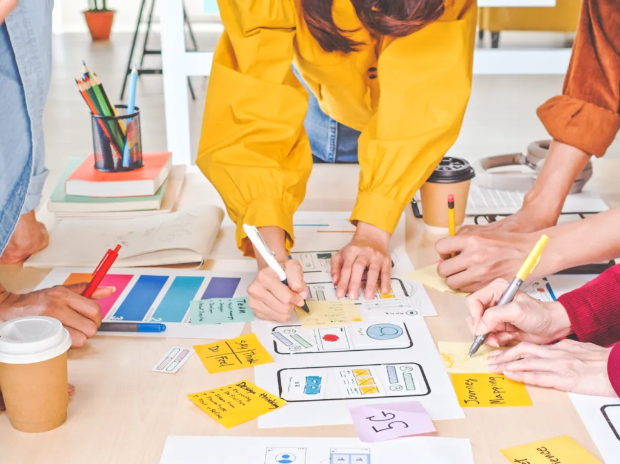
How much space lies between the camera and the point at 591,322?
1002 millimetres

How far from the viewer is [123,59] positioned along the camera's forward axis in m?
5.66

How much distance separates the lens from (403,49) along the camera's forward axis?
1341mm

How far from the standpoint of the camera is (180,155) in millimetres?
2460

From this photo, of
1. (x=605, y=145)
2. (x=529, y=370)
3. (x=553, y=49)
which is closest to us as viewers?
(x=529, y=370)

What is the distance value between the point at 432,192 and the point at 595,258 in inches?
13.7

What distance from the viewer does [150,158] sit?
1653 mm

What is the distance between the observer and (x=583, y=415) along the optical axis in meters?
0.86

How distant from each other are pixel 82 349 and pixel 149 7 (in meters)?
6.53

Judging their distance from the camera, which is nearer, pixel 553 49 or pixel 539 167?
pixel 539 167

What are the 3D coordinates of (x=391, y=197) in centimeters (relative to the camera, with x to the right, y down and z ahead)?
(15, -6, 134)

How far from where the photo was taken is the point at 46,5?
1226 mm

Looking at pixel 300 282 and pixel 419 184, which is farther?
pixel 419 184

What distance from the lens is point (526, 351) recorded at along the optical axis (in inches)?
37.3

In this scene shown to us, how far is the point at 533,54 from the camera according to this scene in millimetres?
2553

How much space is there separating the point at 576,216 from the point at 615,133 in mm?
178

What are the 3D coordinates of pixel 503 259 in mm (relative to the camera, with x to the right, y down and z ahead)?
(304, 44, 1188)

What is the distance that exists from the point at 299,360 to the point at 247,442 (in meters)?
0.18

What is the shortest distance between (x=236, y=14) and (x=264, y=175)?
279mm

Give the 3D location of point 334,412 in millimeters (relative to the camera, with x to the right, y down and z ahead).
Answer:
(28, 206, 859)

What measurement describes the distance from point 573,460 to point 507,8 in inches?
86.1

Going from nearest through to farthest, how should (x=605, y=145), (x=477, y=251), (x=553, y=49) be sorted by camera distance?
(x=477, y=251) < (x=605, y=145) < (x=553, y=49)

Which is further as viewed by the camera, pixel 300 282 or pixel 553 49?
pixel 553 49
